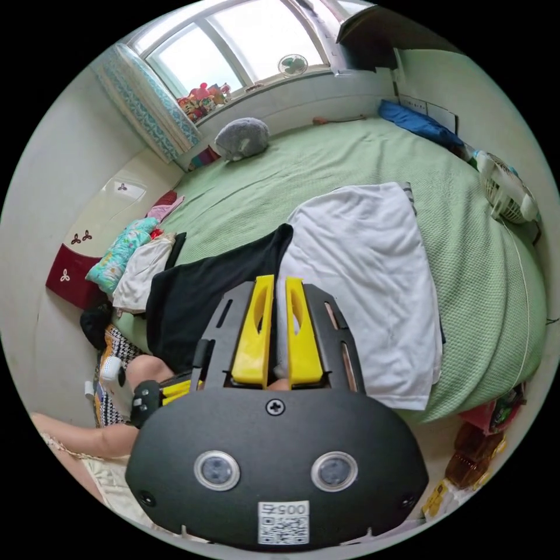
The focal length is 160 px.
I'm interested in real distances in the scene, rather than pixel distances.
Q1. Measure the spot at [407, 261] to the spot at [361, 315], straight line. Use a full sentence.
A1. The Euclidean distance from the spot at [407, 261] to the spot at [361, 315] measures 112 mm.

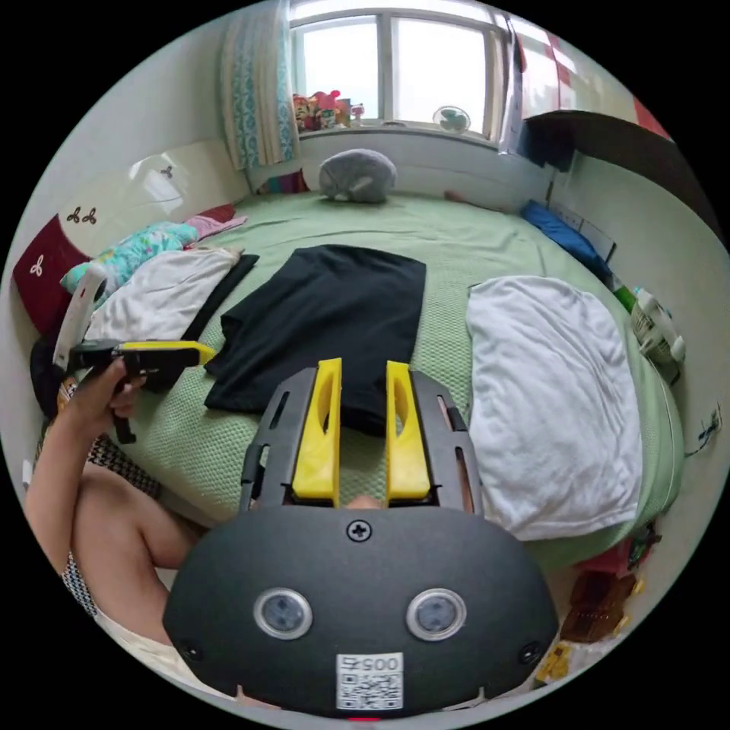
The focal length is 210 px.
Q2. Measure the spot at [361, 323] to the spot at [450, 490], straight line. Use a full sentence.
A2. The Euclidean distance from the spot at [361, 323] to the spot at [450, 490] measures 281 mm.

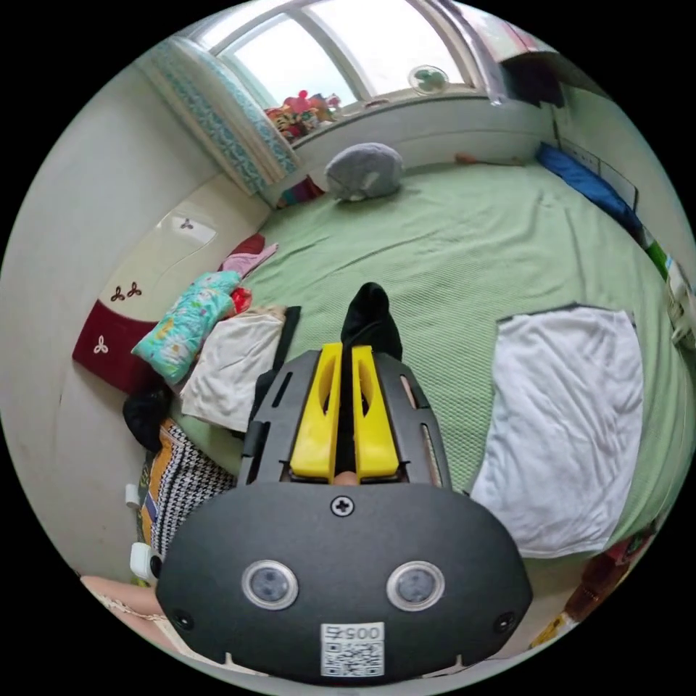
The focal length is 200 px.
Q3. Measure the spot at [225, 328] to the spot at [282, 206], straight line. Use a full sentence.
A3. The Euclidean distance from the spot at [225, 328] to the spot at [282, 206] measures 1391 mm.

